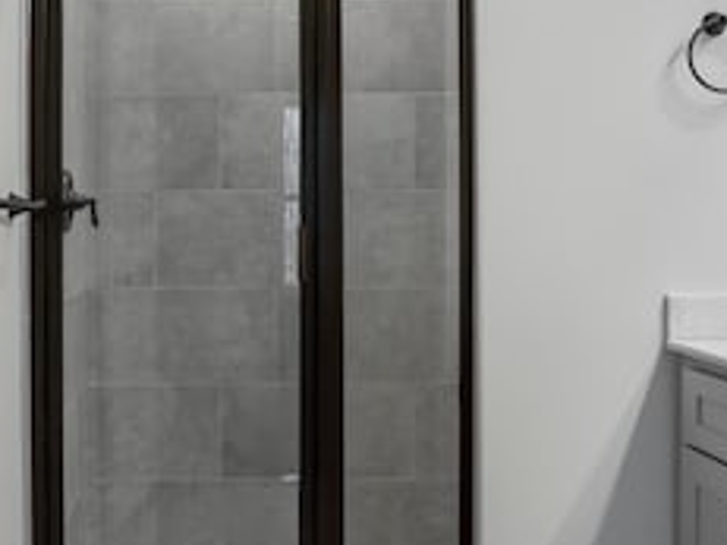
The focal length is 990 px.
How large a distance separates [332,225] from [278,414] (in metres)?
0.47

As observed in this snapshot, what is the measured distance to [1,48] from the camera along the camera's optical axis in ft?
6.25

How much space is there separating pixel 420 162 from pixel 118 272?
0.78 metres

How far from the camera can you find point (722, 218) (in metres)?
2.41

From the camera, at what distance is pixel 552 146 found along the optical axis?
7.66 feet

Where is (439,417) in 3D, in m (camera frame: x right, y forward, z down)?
(0.17, 2.45, 0.35)

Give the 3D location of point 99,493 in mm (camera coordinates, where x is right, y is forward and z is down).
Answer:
(-656, 2396, 540)

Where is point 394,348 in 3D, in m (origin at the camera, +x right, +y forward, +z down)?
(0.07, 2.48, 0.18)

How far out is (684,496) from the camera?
2.35 m

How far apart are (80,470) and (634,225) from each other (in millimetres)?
1431

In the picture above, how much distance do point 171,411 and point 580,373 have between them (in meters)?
0.96

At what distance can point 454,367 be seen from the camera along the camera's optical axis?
2.43m

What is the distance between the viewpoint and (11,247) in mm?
2008

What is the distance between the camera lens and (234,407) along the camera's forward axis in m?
2.38

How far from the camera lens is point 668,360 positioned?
7.84ft

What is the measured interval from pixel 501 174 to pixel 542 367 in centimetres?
45

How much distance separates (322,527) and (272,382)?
0.36 m

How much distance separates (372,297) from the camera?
2.45 m
